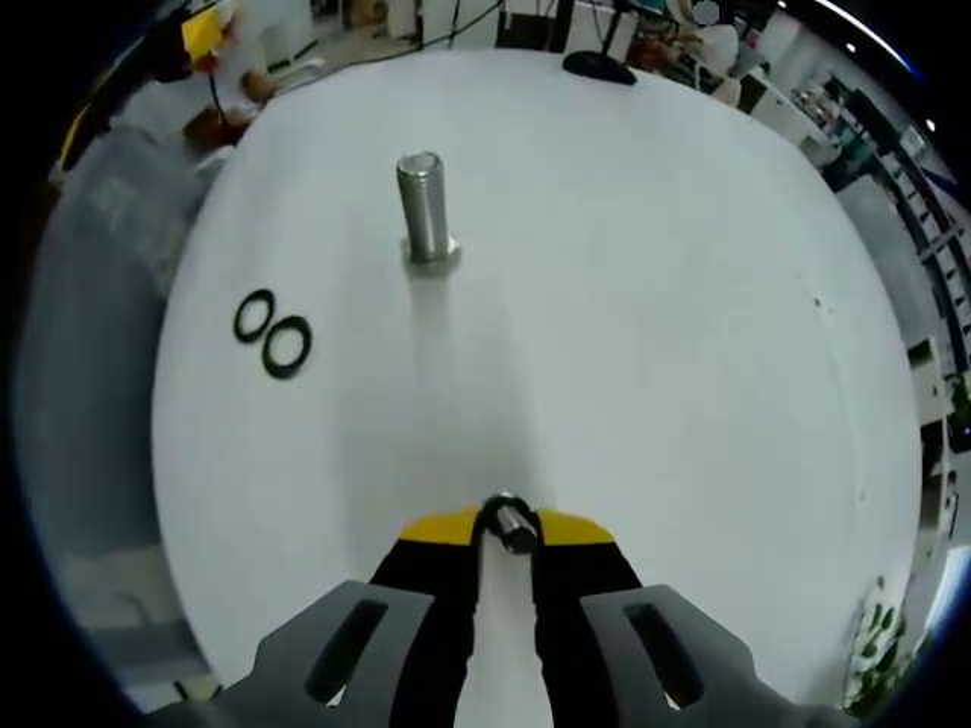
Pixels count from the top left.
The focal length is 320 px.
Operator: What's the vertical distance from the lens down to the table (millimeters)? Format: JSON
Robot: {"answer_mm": 144}
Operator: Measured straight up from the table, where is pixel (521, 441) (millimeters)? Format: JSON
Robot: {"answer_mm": 0}
